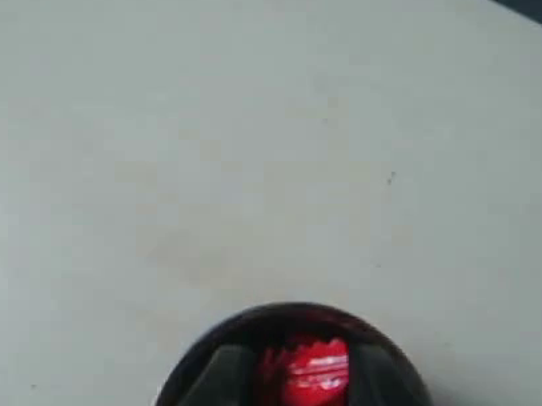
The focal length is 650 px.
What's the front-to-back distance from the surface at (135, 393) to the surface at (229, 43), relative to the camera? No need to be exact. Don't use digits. Five centimetres.
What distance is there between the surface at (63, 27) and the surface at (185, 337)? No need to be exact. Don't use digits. Fourteen centimetres.
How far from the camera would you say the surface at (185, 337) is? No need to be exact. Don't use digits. Twenty-three centimetres.
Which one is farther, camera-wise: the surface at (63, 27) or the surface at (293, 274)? The surface at (63, 27).
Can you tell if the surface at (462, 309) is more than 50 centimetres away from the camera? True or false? False.
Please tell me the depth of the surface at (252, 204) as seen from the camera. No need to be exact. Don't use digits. Twenty-five centimetres.
